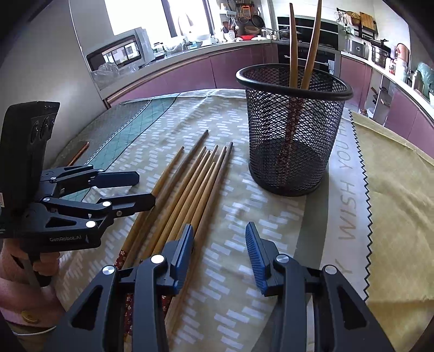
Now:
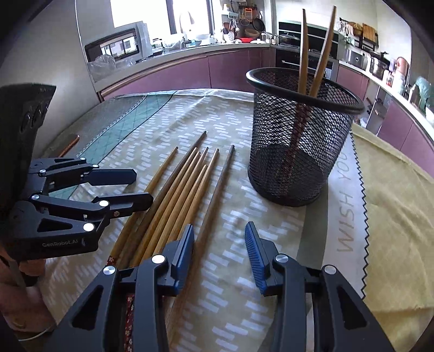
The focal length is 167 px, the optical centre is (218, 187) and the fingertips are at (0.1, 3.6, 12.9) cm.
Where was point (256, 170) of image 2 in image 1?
[255, 163]
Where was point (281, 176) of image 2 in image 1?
[278, 168]
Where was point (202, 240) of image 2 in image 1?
[204, 232]
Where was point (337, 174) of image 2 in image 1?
[338, 163]
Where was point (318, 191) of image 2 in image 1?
[318, 180]
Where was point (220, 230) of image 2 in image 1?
[222, 221]
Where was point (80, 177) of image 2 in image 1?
[88, 181]
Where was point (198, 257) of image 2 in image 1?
[201, 247]
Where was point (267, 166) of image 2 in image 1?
[265, 159]
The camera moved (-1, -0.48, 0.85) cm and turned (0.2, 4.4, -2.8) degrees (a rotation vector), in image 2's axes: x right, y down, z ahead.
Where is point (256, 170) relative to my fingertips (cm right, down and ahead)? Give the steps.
Same point in image 1: (255, 163)
Lens distortion: small
With the camera's turn undone = (255, 163) rotated by (-0.2, -4.4, 2.8) degrees = (243, 165)
Disparity in x = 243 - 256 = -13 px
Pixels from centre = 243 - 218 = 25 px
Depth = (focal length × move right - pixels from centre × move ahead) / disparity = (167 × (-1) - 25 × 0.85) / (-13) = (-167 - 21.25) / (-13) = -188.25 / (-13) = 14.5 cm
Right of the camera = (x - centre x) × depth / focal length = (256 - 218) × 14.5 / 167 = 3.3 cm
Down from the camera = (y - centre y) × depth / focal length = (170 - 187) × 14.5 / 167 = -1.5 cm
Offset = (right, down, depth) - fingertips = (3.3, -1.5, 14.5) - (0.1, 3.6, 12.9) = (3.2, -5.1, 1.6) cm
Between the fingers? no
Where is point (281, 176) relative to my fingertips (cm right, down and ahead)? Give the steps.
Same point in image 1: (278, 168)
Lens distortion: small
With the camera's turn undone = (278, 168) rotated by (-0.2, -4.4, 2.8) degrees = (265, 172)
Disparity in x = 265 - 281 = -16 px
Pixels from centre = 265 - 218 = 47 px
Depth = (focal length × move right - pixels from centre × move ahead) / disparity = (167 × (-1) - 47 × 0.85) / (-16) = (-167 - 39.95) / (-16) = -206.95 / (-16) = 12.9 cm
Right of the camera ≈ 5.1 cm
Down from the camera ≈ -0.9 cm
Offset = (right, down, depth) - fingertips = (5.1, -0.9, 12.9) - (0.1, 3.6, 12.9) = (5.0, -4.5, 0.0) cm
Between the fingers? no
